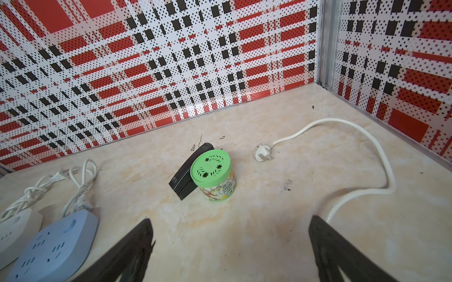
(1) The three-pin plug at column 262, row 152: still ahead of the fingertips after they advance 40 centimeters in the direction they face? Return JSON.
Solution: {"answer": false}
(2) Distance, please: fingertips to the bright green perforated lid at column 211, row 168. Give it in cm. Roughly is fine. Return JSON.
Solution: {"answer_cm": 16}
(3) can u tell if the three-pin plug at column 262, row 152 is left or right of gripper
Return JSON.
Solution: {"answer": "right"}
